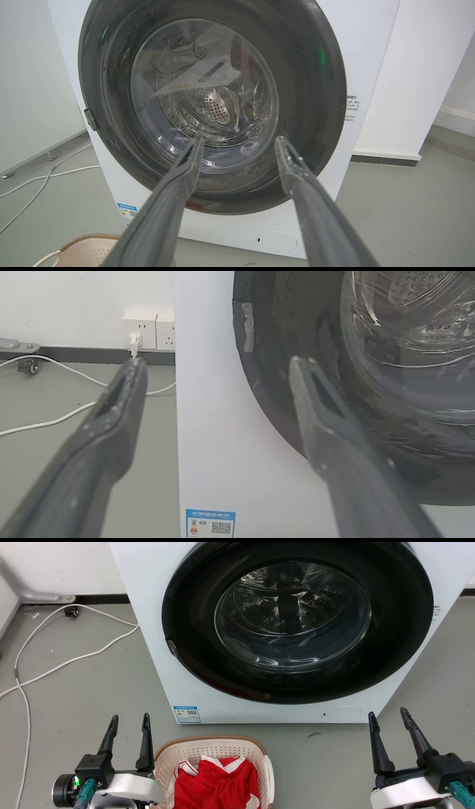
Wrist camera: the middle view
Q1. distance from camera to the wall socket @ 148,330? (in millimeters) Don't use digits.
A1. One thousand twenty-six millimetres

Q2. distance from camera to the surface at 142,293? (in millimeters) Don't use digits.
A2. Nine hundred seventy-six millimetres

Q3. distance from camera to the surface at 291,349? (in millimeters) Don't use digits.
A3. Three hundred thirty millimetres

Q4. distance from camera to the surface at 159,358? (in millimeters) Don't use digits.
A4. One thousand ninety-two millimetres

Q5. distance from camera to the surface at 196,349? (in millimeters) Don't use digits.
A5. Three hundred sixty-two millimetres

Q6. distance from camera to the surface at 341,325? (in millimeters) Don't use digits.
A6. Three hundred forty-one millimetres

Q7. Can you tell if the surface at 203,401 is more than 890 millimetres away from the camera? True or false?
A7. False

